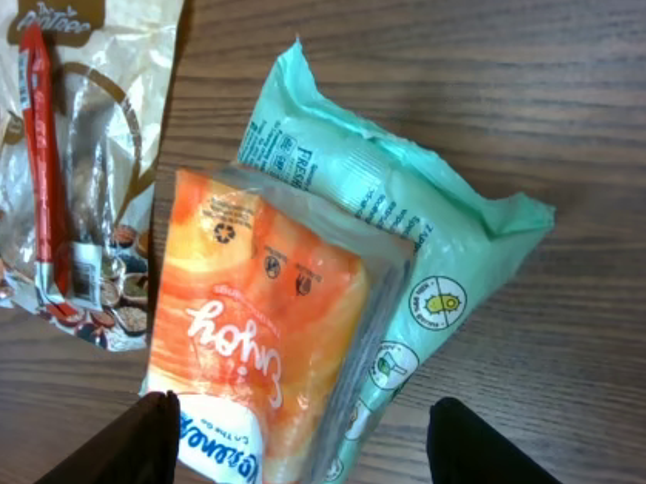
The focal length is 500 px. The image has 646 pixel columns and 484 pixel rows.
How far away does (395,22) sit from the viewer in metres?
0.212

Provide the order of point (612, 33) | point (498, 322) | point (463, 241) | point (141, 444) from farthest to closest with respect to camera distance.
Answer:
point (498, 322), point (612, 33), point (463, 241), point (141, 444)

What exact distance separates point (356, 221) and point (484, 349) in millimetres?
137

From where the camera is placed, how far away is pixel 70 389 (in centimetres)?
34.5

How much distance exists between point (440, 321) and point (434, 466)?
0.032 metres

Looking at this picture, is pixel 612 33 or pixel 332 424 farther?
pixel 612 33

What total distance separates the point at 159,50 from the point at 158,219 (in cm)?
9.2

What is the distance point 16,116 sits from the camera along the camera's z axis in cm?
31.0

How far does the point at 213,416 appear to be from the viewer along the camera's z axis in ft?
0.393

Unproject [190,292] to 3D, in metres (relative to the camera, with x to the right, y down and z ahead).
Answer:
(-0.031, 0.012, 0.115)

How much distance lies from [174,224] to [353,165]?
0.043 metres

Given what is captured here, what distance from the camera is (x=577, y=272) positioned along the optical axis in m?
0.199

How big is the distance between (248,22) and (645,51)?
167 mm

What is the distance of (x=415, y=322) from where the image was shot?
0.115 meters

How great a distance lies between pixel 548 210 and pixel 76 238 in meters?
0.247

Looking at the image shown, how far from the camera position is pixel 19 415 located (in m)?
0.377

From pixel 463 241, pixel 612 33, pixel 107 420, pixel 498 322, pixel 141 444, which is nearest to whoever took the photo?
pixel 141 444

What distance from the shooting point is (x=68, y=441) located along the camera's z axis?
35.6 centimetres

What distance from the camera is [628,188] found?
7.39 inches

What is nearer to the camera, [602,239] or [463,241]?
[463,241]

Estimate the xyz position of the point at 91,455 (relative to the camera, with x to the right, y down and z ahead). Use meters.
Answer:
(-0.032, 0.029, 0.067)

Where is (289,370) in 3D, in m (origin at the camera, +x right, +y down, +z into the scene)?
(-0.007, 0.026, 0.102)
